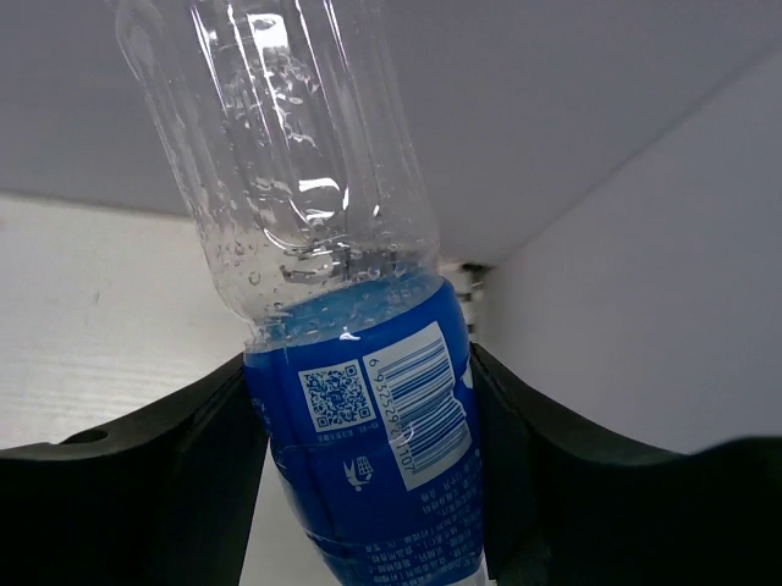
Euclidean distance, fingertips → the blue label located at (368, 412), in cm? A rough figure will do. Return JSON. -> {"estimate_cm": 5}
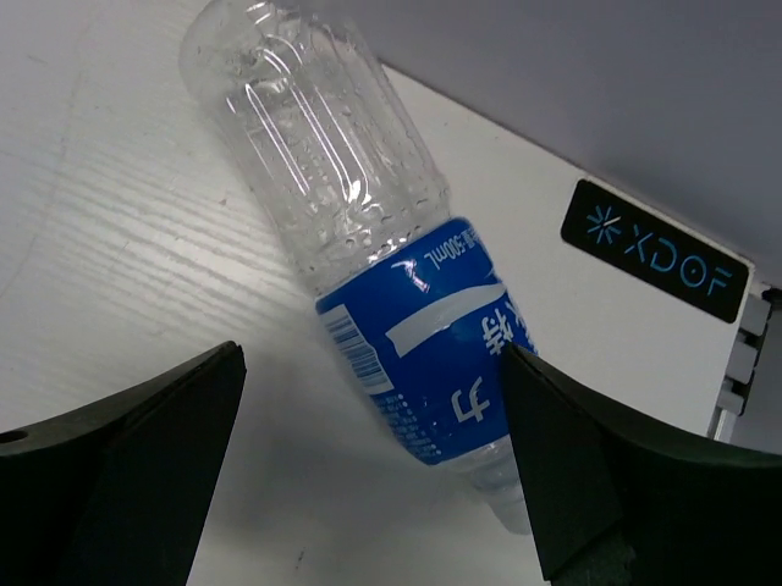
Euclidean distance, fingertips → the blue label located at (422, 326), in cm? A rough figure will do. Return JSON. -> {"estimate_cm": 2}
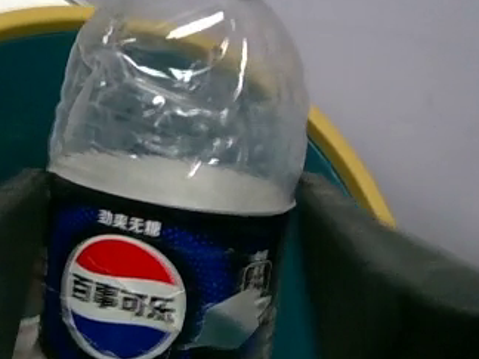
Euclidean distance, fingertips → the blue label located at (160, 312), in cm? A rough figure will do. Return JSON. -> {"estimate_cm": 4}
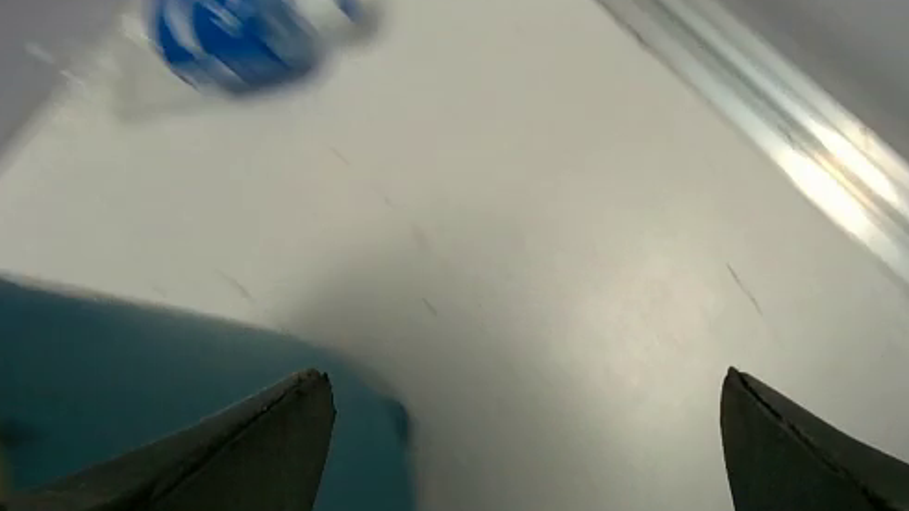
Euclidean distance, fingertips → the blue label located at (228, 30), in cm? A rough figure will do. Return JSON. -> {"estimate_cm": 37}
